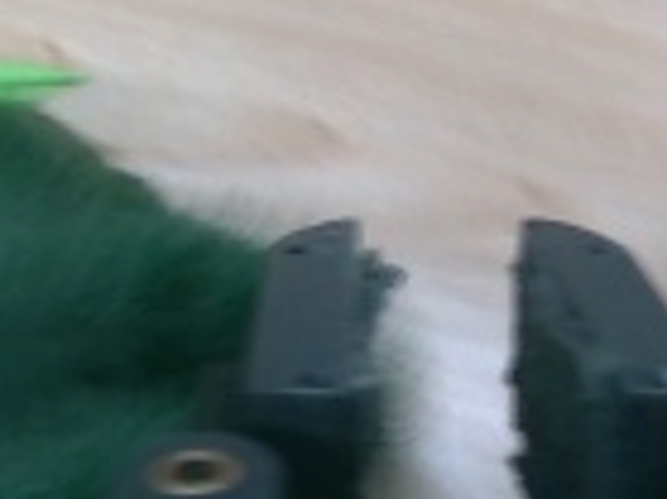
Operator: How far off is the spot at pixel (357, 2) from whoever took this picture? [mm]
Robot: It's roughly 177 mm from the lens.
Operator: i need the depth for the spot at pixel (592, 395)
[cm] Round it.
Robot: About 8 cm from the camera.
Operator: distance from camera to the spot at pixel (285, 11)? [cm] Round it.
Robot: Estimated at 18 cm.
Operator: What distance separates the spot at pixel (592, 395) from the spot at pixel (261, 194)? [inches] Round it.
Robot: I'd say 4 in.
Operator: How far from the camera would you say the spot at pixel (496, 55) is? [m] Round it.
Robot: The depth is 0.17 m.
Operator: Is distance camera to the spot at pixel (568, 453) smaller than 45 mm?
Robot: no
